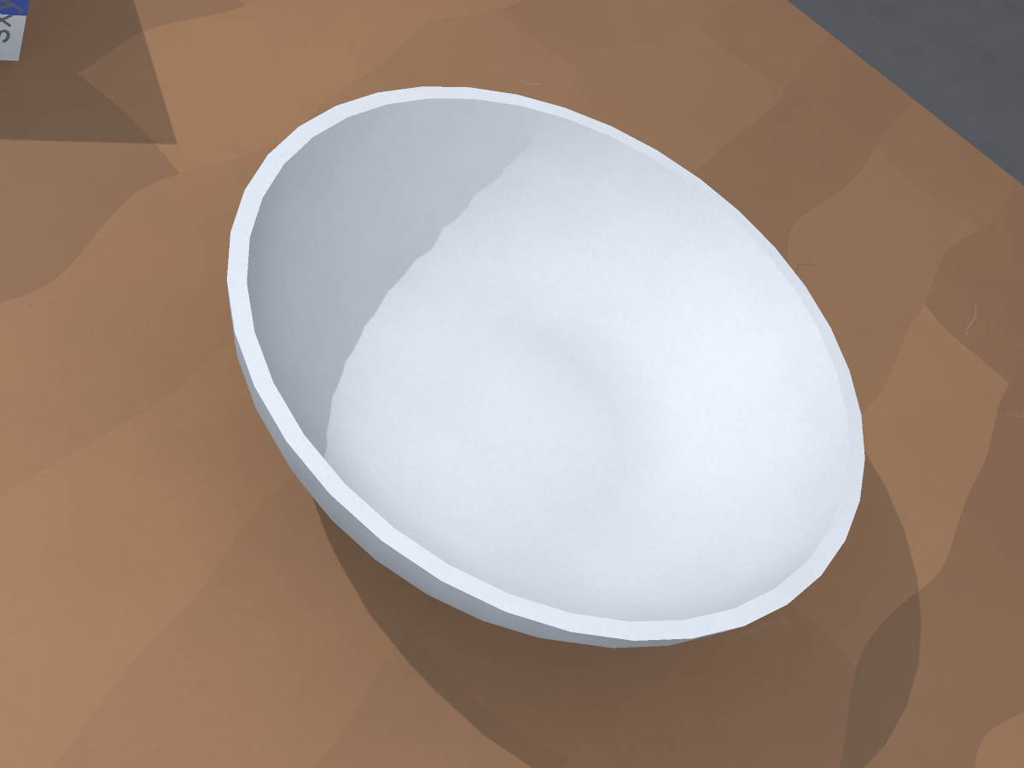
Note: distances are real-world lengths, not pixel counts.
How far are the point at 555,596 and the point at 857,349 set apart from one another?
113mm

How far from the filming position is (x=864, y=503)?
11.04 inches

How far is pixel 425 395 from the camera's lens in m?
0.248

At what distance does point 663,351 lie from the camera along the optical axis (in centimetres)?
27.3

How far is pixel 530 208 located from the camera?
27.4 cm

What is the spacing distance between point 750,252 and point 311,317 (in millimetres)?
84

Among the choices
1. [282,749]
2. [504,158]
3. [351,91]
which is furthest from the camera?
[351,91]

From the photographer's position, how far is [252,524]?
224 mm

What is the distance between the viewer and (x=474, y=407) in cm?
25.1

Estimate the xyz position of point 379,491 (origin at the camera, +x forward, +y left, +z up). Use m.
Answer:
(0.230, 0.021, -0.017)

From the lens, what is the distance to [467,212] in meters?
0.269

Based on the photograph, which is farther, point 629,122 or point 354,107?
point 629,122

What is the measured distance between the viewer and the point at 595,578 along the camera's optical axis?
0.236 metres

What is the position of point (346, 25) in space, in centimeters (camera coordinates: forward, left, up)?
(30.7, 3.5, 7.7)

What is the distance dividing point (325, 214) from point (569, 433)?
5.8 cm

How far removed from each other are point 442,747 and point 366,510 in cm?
4.1

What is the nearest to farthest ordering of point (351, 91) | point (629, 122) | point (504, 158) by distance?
point (504, 158) < point (351, 91) < point (629, 122)

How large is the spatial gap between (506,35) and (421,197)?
0.261ft

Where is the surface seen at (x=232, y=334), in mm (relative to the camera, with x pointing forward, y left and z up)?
(245, 48, 9)

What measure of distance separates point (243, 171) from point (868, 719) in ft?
0.494

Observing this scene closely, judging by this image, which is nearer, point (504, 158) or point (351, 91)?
point (504, 158)

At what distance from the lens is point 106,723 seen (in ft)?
0.643

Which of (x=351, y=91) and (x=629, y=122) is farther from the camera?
(x=629, y=122)
